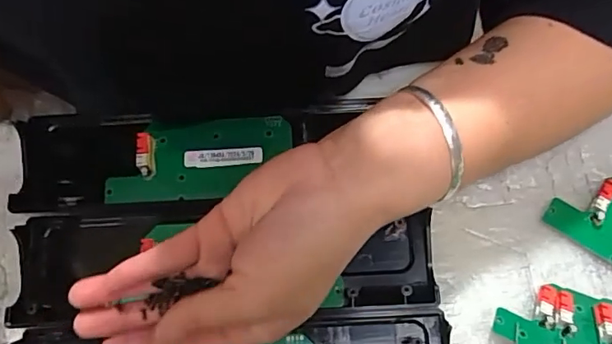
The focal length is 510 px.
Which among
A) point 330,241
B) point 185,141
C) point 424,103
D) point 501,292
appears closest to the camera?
point 330,241

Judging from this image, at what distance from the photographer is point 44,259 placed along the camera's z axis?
1.028 feet

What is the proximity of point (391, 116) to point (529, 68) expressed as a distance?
0.072 meters

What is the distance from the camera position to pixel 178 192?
32.0cm

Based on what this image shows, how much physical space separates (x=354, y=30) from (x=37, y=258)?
234mm

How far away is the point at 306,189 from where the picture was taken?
215 millimetres

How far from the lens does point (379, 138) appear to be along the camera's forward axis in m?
0.226

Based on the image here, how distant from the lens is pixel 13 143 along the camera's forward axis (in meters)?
0.347

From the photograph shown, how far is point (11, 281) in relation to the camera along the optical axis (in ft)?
1.034

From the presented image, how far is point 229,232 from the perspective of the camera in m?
0.240

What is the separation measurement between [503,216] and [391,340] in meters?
0.105

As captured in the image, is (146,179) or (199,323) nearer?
(199,323)

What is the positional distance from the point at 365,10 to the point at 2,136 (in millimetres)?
266

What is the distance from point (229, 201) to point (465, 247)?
6.05 inches

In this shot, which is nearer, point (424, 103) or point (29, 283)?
point (424, 103)

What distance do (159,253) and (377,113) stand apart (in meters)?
0.124

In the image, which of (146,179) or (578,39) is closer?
(578,39)

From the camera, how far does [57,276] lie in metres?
0.312

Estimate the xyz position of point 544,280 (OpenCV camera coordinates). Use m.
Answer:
(0.145, 0.066, 0.298)

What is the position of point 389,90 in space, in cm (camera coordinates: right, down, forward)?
(5.7, -5.4, 34.6)

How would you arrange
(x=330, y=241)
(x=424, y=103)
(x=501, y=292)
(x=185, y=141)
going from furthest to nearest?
(x=185, y=141)
(x=501, y=292)
(x=424, y=103)
(x=330, y=241)

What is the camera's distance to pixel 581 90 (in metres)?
0.247

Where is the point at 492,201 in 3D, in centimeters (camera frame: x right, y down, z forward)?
(12.0, 1.9, 32.1)
